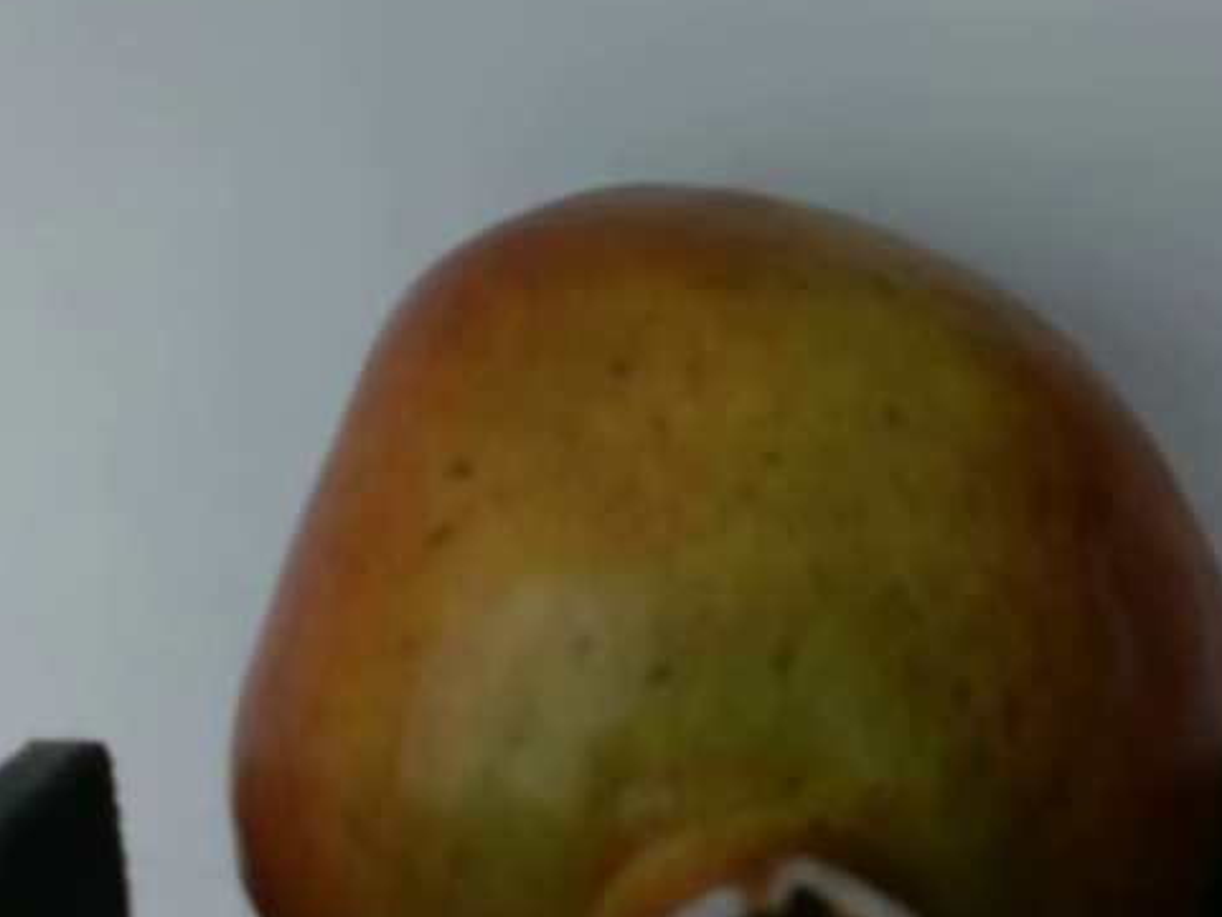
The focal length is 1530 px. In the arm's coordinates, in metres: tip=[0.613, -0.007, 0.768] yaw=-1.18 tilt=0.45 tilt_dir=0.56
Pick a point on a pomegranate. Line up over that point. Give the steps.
Pomegranate: pixel (732, 615)
Going straight down, the gripper lands at: (661, 815)
Offset right in the image ≈ 0.006 m
Offset up in the image ≈ 0.018 m
Image right, in the arm's axes = (cos(yaw), sin(yaw)) = (cos(-1.18), sin(-1.18)) = (0.381, -0.925)
Image up, in the arm's axes = (-sin(yaw), cos(yaw)) = (0.925, 0.381)
Move = offset right × image right + offset up × image up = 0.006 × (0.381, -0.925) + 0.018 × (0.925, 0.381) = (0.019, 0.001) m
Goal = tip + move = (0.613, -0.007) + (0.019, 0.001) = (0.632, -0.006) m
Distance to move = √(0.019² + 0.001²) = 0.019 m
Already lined up (within 0.02 m)? 0.019 < 0.02, so yes
